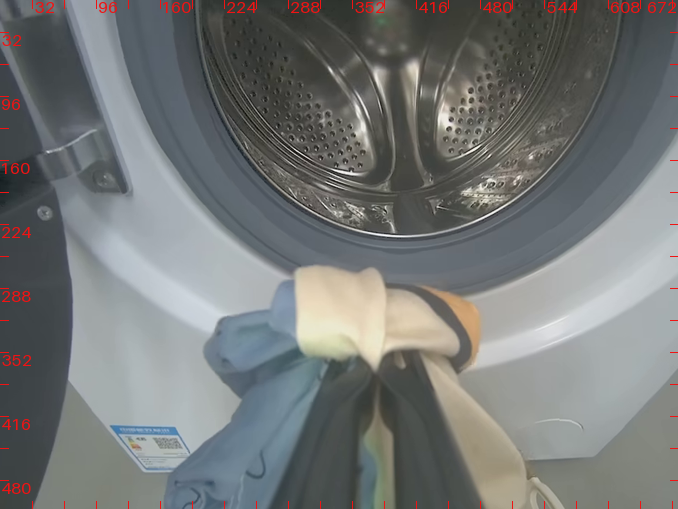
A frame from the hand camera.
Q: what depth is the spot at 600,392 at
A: Somewhere near 0.352 m.
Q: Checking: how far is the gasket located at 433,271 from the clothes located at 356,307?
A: 0.225 m or so.
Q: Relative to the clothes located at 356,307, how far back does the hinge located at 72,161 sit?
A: 0.136 m behind.
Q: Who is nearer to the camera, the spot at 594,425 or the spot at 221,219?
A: The spot at 221,219 is closest.
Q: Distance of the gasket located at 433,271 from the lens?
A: Its depth is about 0.295 m.
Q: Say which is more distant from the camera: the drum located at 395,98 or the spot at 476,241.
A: The farther one is the drum located at 395,98.
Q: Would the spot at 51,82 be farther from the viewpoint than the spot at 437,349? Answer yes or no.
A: Yes.
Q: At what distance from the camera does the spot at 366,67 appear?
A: 0.496 m from the camera.
